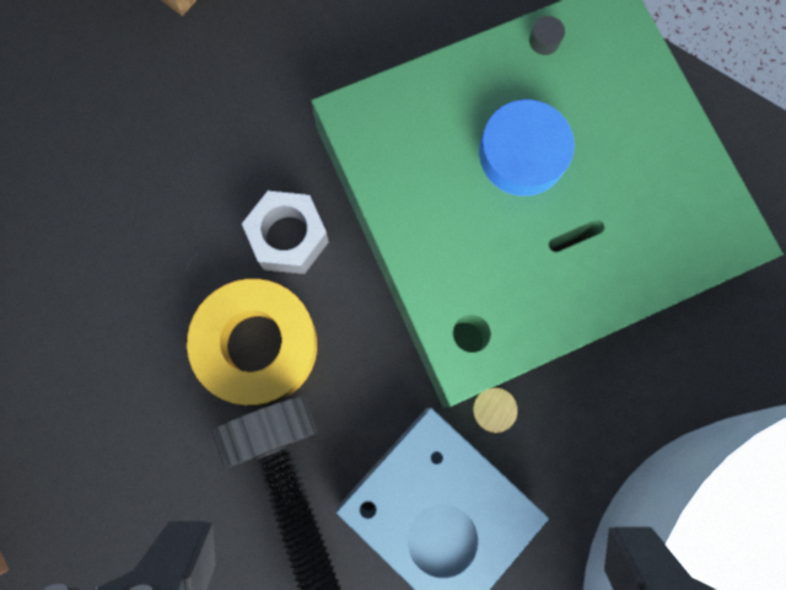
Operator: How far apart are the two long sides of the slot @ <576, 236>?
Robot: about 0.8 cm
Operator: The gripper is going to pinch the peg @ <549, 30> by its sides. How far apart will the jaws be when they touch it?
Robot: about 1.7 cm
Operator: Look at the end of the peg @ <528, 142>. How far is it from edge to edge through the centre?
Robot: about 4.5 cm
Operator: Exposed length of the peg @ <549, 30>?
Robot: about 1.0 cm
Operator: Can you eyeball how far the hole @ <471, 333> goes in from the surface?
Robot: about 2.7 cm
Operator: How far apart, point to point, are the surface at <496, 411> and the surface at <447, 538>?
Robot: about 7.2 cm
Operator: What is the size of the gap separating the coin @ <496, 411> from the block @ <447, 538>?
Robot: about 1.3 cm
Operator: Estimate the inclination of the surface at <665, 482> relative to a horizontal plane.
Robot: about 87°
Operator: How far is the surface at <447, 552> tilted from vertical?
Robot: about 90°
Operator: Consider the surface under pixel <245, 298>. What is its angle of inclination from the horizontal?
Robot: about 0°
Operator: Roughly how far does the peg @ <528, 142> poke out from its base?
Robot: about 1.5 cm
